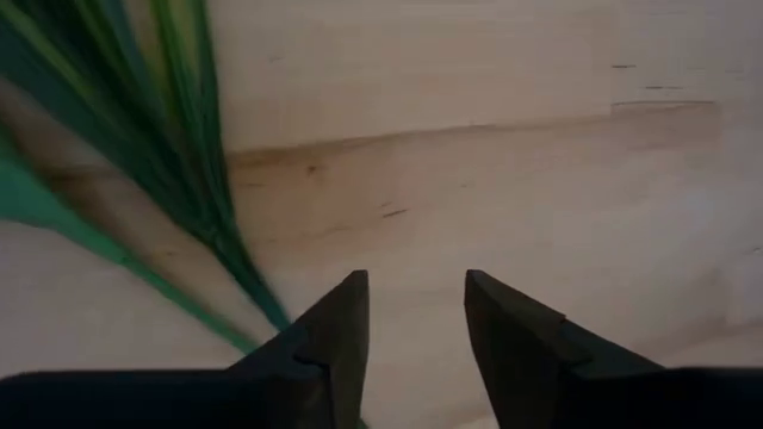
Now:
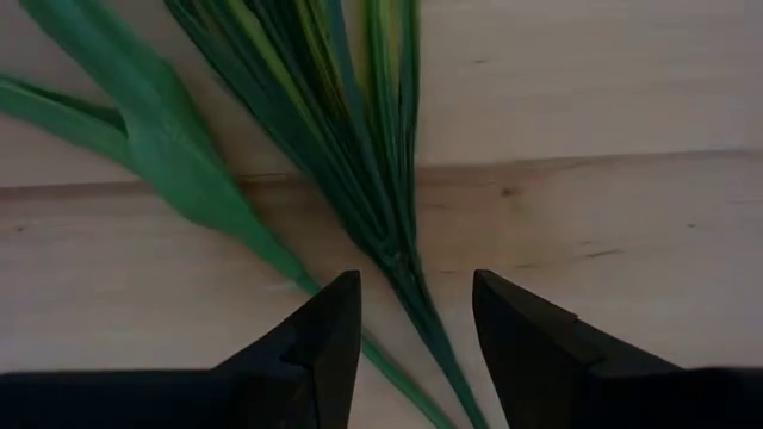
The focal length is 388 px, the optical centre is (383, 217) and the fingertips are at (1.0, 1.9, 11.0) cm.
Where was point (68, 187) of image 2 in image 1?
out of view
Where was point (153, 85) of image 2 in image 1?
out of view
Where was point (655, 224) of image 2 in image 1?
[436, 187]
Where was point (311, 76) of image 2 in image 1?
[106, 74]
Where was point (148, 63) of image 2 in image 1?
out of view
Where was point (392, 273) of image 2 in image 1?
[213, 244]
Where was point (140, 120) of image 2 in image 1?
out of view
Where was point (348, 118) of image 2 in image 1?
[147, 108]
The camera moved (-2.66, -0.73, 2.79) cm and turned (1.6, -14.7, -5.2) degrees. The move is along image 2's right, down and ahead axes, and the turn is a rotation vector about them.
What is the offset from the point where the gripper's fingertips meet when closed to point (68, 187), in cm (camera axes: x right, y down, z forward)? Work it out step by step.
Match in image 1: out of view, so can't triangulate
Depth: about 11.5 cm
Right of the camera: about -9.5 cm
Down from the camera: about -0.9 cm
From the fingertips = (right, down, depth) - fingertips = (-9.5, -0.9, 11.5) - (1.0, 1.9, 11.0) = (-10.5, -2.8, 0.5) cm
Between the fingers? no
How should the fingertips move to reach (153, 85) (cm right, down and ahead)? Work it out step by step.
Match in image 1: out of view, so can't triangulate
Depth: about 10.1 cm
Right of the camera = (x - centre x) * depth / focal length = (153 - 383) * 10.1 / 388 = -6.0 cm
Down from the camera = (y - centre y) * depth / focal length = (85 - 217) * 10.1 / 388 = -3.4 cm
From the fingertips = (right, down, depth) - fingertips = (-6.0, -3.4, 10.1) - (1.0, 1.9, 11.0) = (-7.0, -5.3, -0.9) cm
Between the fingers? no
